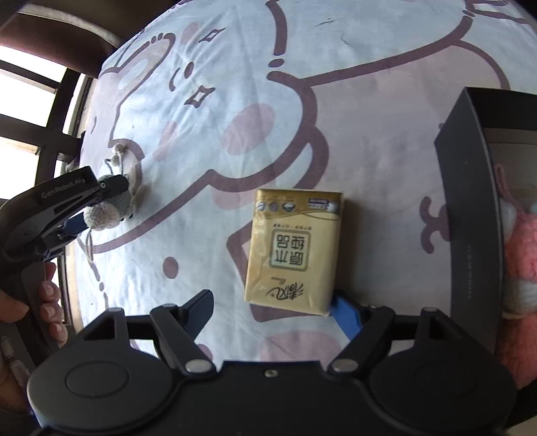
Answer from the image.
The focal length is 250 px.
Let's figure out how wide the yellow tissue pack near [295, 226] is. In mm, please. 44
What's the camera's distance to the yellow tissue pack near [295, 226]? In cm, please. 12.2
